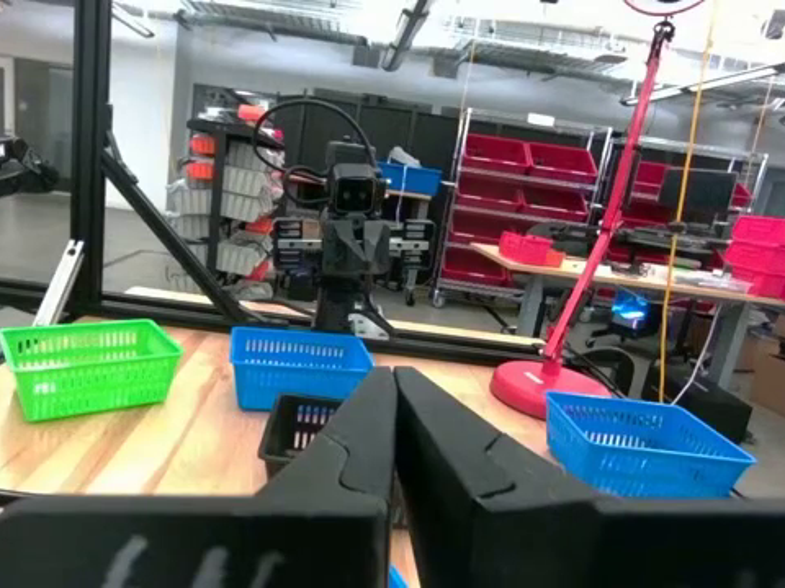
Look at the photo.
To line the gripper up with the black basket @ (301, 414), it should move 5 cm left and 21 cm down.
The off-center distance of the green basket @ (92, 366) from the gripper centerline is 23 cm left.
